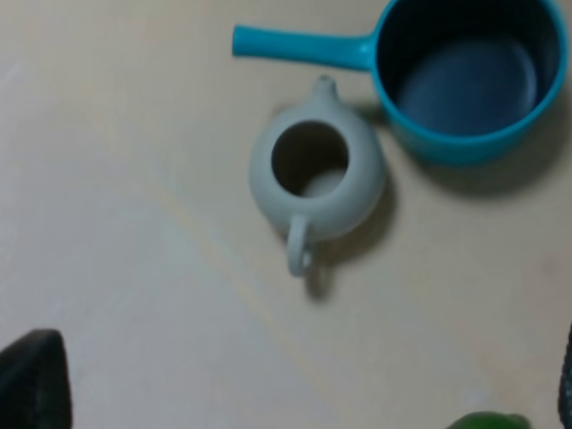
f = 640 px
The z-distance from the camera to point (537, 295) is 15 inches.
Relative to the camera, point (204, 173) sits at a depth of 17 inches.
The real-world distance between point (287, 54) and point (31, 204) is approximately 8 inches.
